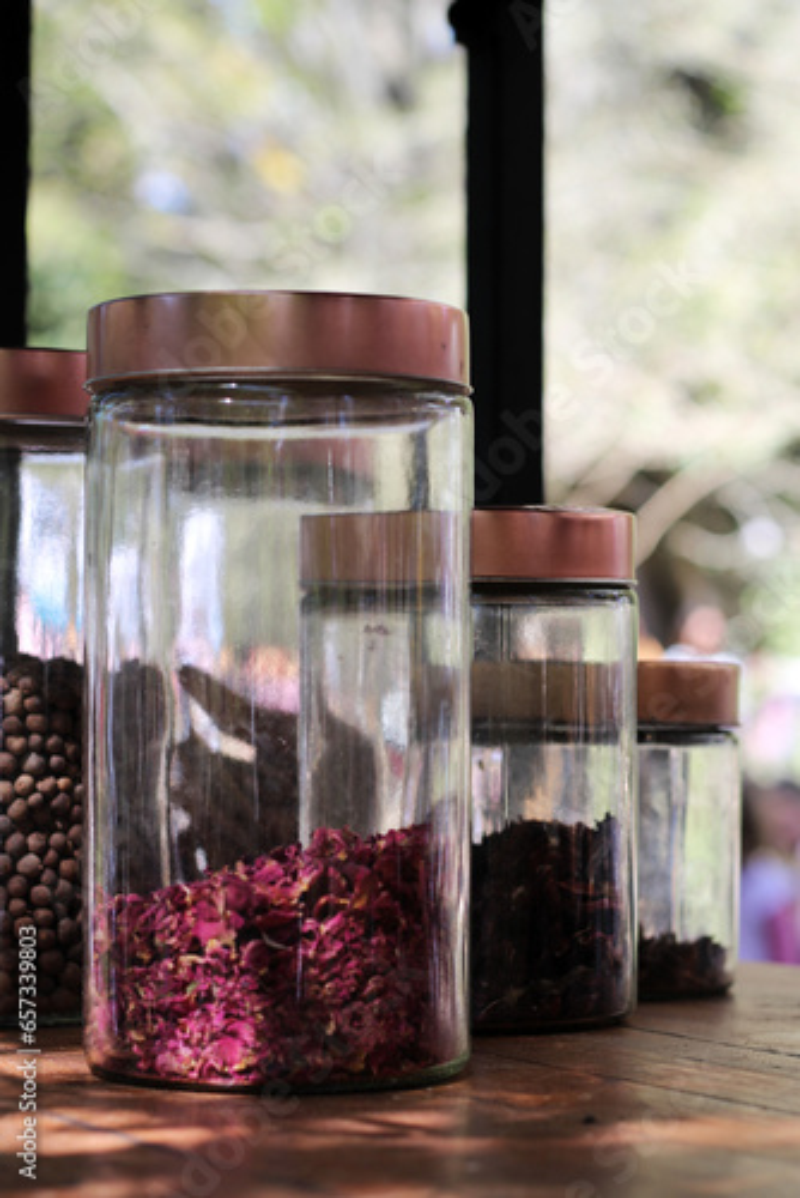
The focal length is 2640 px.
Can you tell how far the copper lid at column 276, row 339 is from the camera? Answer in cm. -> Around 71.1 cm.
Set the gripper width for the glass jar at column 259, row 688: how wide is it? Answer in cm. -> That'd be about 10.3 cm.
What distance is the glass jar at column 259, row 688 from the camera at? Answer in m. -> It's roughly 0.722 m from the lens.
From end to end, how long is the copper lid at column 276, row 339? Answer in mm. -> Estimated 101 mm.
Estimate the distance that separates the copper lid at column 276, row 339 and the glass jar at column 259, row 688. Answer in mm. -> Straight line: 95 mm.
